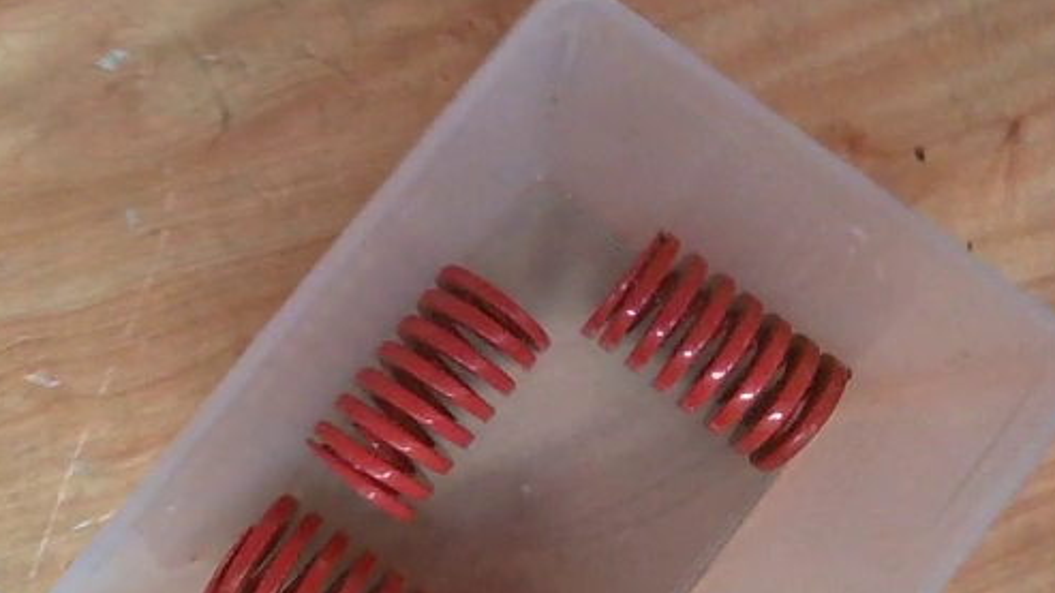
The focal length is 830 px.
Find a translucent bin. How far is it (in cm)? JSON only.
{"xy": [593, 138], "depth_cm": 17.4}
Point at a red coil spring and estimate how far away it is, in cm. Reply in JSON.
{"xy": [769, 384], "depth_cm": 17.5}
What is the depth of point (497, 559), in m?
0.20
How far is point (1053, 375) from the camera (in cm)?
13.2
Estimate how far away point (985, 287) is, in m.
0.13
